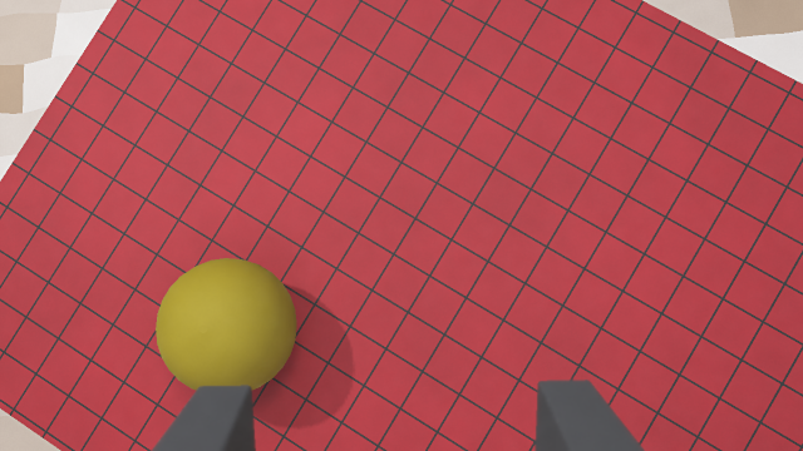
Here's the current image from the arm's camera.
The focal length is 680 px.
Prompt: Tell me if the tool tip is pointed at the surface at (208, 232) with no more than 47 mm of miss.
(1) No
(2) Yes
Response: (1) No

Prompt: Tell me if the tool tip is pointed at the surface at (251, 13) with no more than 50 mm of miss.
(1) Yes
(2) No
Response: (2) No

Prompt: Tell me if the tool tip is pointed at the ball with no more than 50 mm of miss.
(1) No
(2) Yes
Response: (1) No

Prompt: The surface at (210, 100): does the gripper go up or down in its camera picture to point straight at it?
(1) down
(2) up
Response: (2) up

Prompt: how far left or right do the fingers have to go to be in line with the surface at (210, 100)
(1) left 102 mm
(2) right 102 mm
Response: (1) left 102 mm

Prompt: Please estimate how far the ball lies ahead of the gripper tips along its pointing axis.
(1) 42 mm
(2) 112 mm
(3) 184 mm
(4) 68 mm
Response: (3) 184 mm

